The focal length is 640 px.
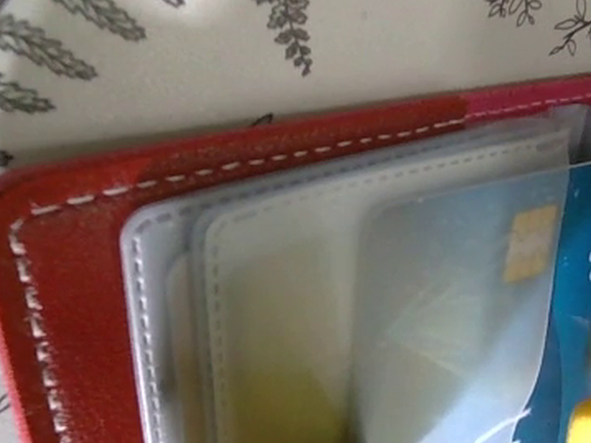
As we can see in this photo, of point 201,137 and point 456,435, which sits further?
point 456,435

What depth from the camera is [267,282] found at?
0.070 metres

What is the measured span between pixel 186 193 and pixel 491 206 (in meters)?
0.041

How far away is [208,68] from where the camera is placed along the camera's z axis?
0.065 metres

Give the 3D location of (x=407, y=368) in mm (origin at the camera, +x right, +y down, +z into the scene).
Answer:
(16, 20, 88)

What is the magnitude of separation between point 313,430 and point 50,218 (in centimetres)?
4.4

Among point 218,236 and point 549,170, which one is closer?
point 218,236

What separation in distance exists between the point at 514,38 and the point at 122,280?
0.198ft

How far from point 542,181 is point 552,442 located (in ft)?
0.192

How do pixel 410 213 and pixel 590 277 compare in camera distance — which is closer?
pixel 410 213

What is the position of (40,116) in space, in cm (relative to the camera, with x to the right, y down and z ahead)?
(-2.2, -0.9, 5.9)

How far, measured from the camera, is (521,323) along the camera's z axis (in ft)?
0.318

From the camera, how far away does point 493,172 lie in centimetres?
8.3

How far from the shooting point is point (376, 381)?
0.281 feet

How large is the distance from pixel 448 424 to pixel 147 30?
0.236ft

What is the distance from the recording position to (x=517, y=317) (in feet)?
0.314

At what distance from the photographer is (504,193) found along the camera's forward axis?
0.276 feet

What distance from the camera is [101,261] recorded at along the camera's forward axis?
63 mm

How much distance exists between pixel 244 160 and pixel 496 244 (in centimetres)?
3.9

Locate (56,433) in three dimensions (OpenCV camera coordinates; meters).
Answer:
(-0.025, 0.022, 0.068)

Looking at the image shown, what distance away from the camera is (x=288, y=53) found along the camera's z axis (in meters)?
0.069
